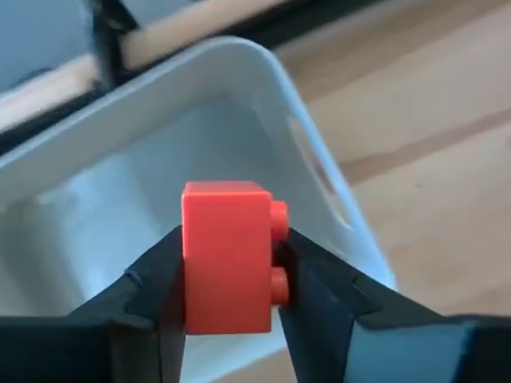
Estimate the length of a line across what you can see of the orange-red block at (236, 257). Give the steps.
Real size ≈ 1.9 cm
Edges: (182, 257), (272, 257)
Apparent size = 272 - 182 = 90 px
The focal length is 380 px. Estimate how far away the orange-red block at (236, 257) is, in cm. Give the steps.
Depth = focal length · real size / apparent size = 380 · 1.9 / 90 = 8.0 cm
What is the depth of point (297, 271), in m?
0.082
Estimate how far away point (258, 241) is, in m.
0.081
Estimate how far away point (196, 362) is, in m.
0.241
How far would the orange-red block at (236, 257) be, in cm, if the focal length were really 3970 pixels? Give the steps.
Depth = focal length · real size / apparent size = 3970 · 1.9 / 90 = 83.8 cm
